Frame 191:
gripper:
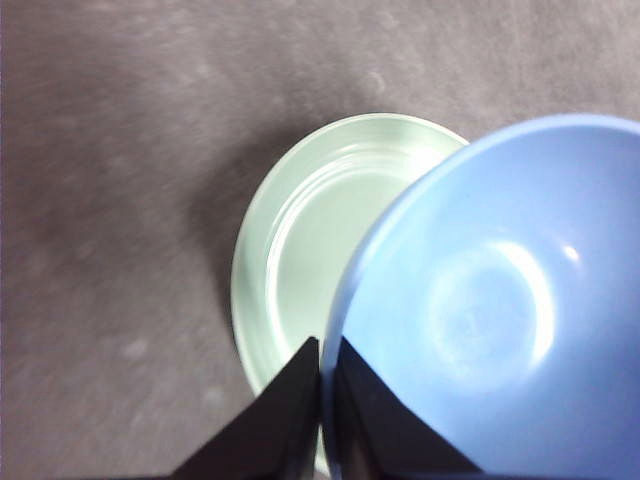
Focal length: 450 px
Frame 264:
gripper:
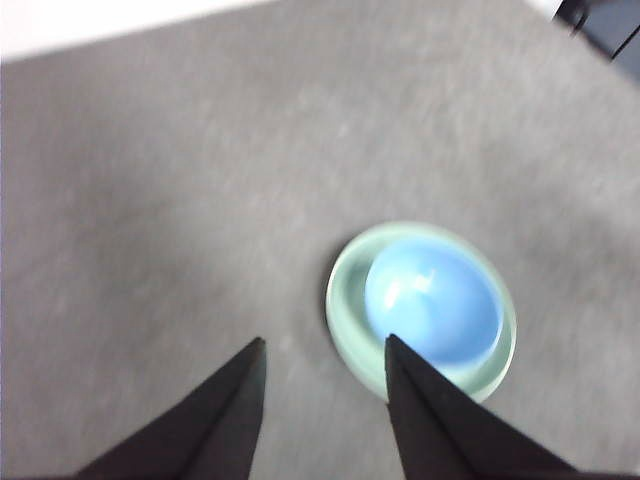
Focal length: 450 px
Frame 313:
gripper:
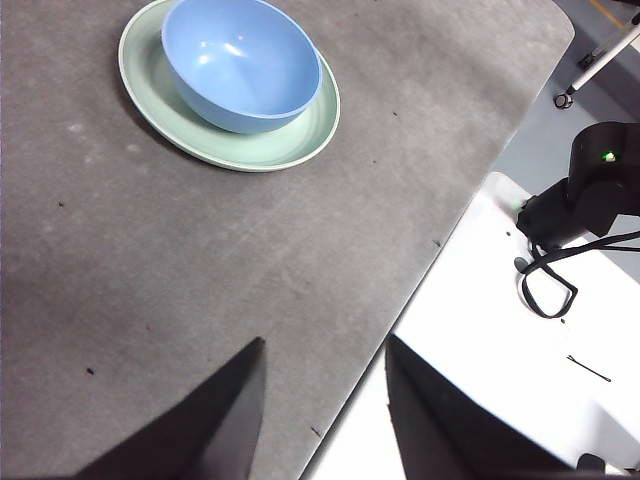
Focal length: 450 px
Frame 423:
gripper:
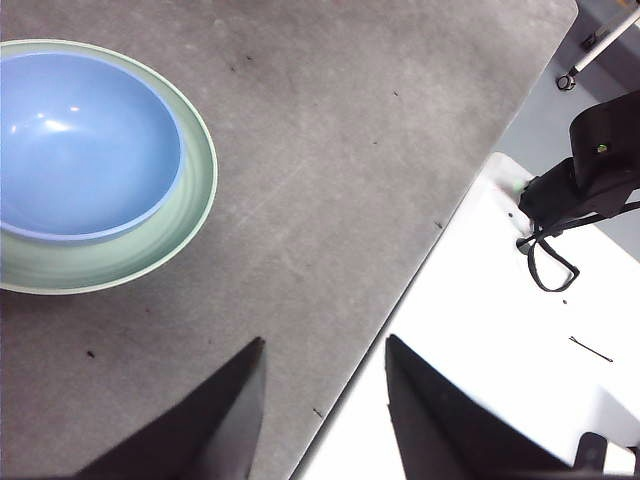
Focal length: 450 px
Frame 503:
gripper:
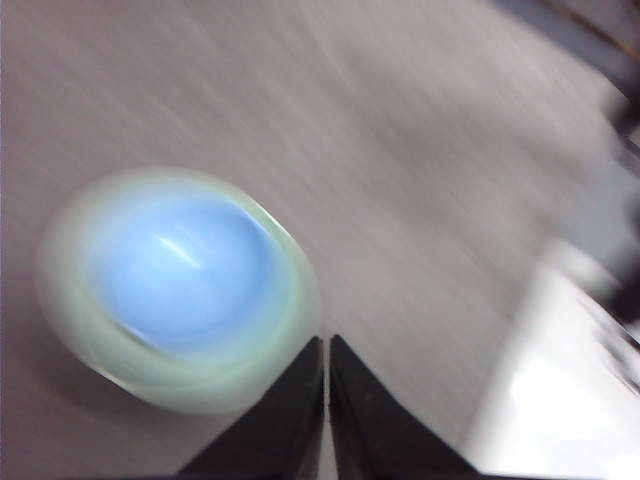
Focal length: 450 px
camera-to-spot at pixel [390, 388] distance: 39.2 centimeters
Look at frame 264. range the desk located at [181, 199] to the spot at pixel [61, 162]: 13.1 centimeters
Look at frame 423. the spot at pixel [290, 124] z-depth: 42.9 centimeters
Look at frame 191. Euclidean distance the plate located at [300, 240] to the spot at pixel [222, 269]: 4.5 centimeters
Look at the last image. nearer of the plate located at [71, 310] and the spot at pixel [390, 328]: the plate located at [71, 310]
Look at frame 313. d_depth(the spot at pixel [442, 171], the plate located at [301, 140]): 6.9 centimeters
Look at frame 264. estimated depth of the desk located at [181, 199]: 49.8 centimeters
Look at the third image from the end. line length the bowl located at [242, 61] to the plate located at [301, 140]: 9.7 centimeters
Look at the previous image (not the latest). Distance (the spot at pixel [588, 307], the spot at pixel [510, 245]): 10.9 centimeters
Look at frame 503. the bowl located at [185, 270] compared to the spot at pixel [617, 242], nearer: the bowl located at [185, 270]
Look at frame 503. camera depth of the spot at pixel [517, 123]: 68.4 centimeters
